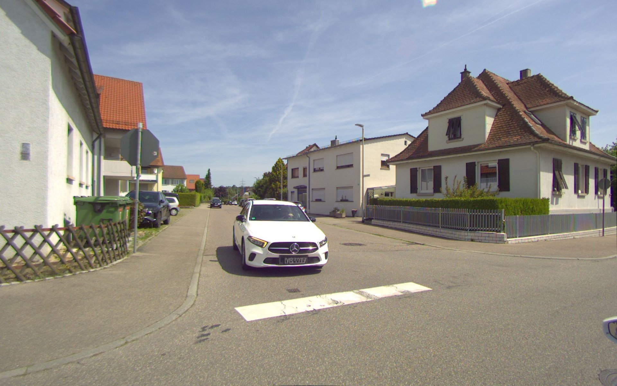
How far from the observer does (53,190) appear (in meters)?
7.26

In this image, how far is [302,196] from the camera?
39.9 metres

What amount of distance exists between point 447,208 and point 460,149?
6.13m

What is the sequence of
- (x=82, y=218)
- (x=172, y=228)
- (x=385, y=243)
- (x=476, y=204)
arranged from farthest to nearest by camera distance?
(x=172, y=228)
(x=476, y=204)
(x=385, y=243)
(x=82, y=218)

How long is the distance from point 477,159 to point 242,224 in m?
16.0

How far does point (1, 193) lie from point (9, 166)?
1.64ft

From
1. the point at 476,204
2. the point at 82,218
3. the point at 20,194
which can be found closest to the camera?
the point at 20,194

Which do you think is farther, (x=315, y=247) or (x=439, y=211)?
(x=439, y=211)

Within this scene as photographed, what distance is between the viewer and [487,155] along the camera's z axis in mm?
17554

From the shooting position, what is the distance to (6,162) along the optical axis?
19.8ft

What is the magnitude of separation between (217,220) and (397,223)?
1147 centimetres

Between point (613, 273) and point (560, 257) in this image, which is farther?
point (560, 257)

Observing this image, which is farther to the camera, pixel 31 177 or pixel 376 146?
pixel 376 146

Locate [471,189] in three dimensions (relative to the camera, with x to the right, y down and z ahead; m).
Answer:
(7.72, -0.24, 15.17)

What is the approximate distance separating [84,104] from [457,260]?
12.8 meters

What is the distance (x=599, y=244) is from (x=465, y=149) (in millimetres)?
7923

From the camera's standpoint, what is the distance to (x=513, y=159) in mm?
16475

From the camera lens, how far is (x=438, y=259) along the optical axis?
7989 mm

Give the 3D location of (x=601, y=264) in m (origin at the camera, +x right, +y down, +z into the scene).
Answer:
(7.35, 1.68, 7.99)

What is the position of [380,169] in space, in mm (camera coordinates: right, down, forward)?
(6319, -2282, 28780)

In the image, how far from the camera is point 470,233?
1254cm

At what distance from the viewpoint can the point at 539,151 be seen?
618 inches

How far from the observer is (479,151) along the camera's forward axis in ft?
58.5
